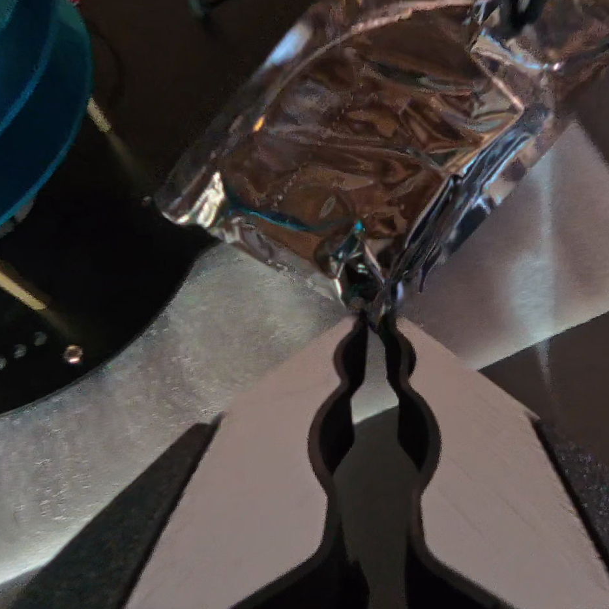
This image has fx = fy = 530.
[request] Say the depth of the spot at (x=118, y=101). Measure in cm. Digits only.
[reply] 21.5
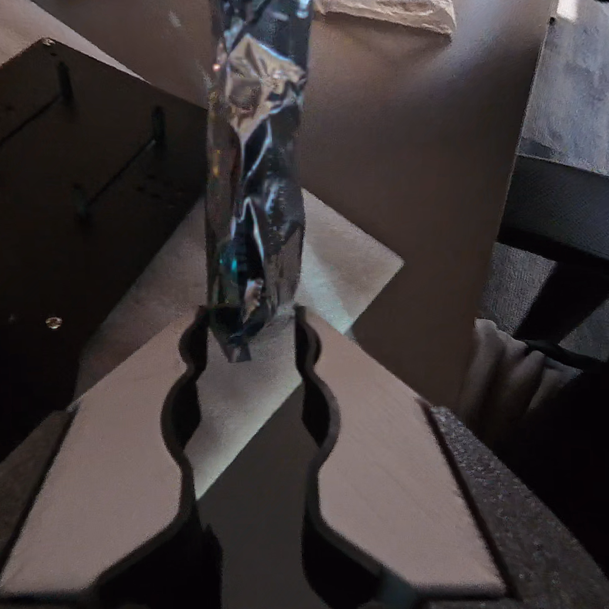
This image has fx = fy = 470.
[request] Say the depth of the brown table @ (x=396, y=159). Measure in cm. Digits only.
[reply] 30.4
